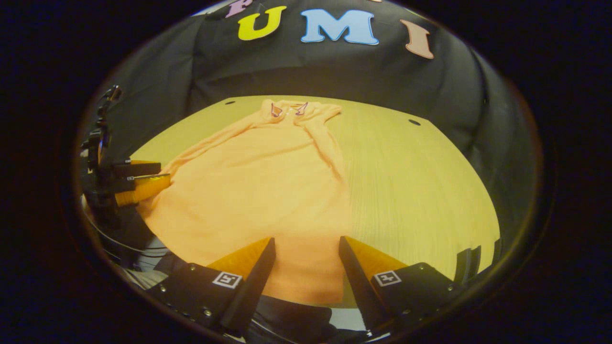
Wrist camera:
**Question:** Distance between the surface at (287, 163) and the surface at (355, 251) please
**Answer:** approximately 18.2 cm

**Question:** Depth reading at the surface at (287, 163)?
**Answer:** approximately 24.8 cm

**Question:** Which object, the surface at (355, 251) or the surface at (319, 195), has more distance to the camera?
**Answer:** the surface at (319, 195)

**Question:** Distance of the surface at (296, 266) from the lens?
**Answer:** approximately 13.0 cm

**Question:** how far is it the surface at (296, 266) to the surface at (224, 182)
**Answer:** approximately 17.0 cm

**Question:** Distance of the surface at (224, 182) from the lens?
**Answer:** approximately 21.3 cm

